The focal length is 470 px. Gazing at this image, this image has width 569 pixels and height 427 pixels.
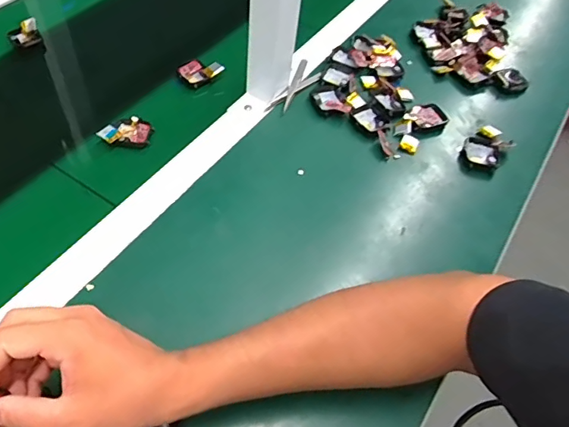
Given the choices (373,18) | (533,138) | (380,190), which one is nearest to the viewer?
(380,190)

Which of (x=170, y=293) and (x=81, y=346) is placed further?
(x=170, y=293)

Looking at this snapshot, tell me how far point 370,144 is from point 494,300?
9.89 inches

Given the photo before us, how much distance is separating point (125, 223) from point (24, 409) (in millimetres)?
237

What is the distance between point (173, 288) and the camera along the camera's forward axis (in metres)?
0.430

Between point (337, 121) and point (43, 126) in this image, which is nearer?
point (337, 121)

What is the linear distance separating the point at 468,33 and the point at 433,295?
0.467m

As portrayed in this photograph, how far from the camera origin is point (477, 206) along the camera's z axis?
522 mm

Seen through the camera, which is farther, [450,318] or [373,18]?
[373,18]

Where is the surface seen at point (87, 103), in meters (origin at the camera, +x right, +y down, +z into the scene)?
(-0.383, -0.214, 0.896)

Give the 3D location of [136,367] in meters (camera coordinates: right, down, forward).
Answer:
(-0.094, 0.098, 0.297)

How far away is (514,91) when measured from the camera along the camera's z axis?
62.7cm

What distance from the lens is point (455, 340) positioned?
1.140 ft

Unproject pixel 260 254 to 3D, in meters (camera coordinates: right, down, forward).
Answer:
(-0.024, 0.040, 0.461)

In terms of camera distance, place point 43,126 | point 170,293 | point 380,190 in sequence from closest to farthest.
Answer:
point 170,293 → point 380,190 → point 43,126

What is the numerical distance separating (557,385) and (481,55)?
47.9cm

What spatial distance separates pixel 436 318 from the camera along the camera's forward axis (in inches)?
13.61

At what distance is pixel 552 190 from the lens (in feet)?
4.892

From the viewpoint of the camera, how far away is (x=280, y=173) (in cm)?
51.6

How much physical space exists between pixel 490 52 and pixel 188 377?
0.574 meters

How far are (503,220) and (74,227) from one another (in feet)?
1.457

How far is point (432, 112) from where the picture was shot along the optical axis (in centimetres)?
57.4

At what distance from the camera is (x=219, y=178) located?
0.497 metres
